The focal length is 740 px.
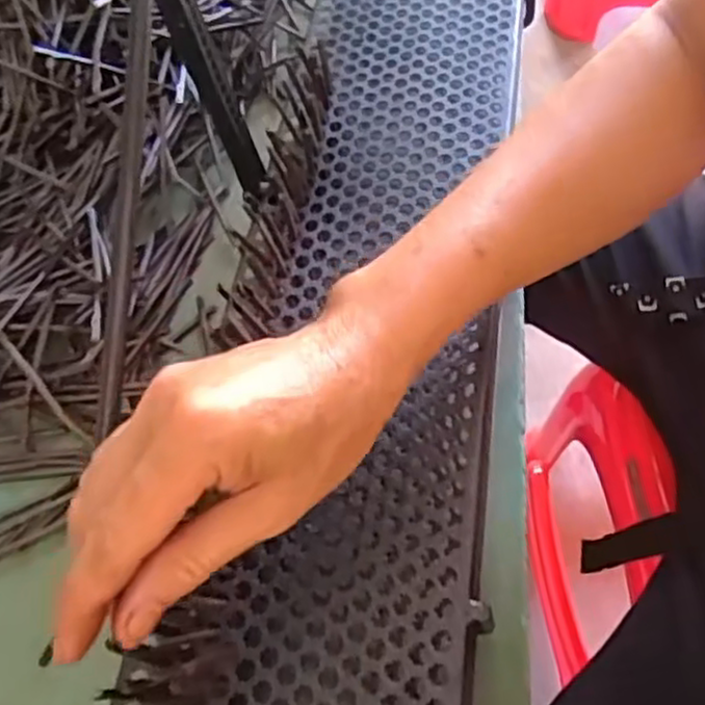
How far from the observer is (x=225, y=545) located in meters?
0.271

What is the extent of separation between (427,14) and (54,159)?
0.290 m

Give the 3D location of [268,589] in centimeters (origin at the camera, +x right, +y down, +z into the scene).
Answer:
(-3.1, 9.6, 34.6)

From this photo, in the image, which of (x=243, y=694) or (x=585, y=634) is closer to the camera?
(x=243, y=694)

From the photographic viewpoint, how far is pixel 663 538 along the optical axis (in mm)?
489

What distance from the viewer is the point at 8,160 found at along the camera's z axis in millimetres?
530

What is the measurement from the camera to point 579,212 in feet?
1.041

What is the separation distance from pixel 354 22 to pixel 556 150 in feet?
0.780

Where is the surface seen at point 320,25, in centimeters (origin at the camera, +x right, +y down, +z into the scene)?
(-2.1, -22.2, 48.1)

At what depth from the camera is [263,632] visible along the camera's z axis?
34.2 cm

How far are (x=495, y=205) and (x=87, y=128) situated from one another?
14.15 inches

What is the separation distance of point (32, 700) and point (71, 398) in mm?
150

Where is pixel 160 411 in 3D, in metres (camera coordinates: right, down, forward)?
(-0.058, 0.016, 0.255)

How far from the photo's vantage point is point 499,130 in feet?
1.371

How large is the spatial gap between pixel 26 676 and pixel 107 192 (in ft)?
0.913

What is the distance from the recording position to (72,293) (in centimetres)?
49.9

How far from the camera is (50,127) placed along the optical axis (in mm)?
550

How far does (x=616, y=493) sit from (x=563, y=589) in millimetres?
328

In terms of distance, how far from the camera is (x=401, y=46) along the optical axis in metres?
0.459
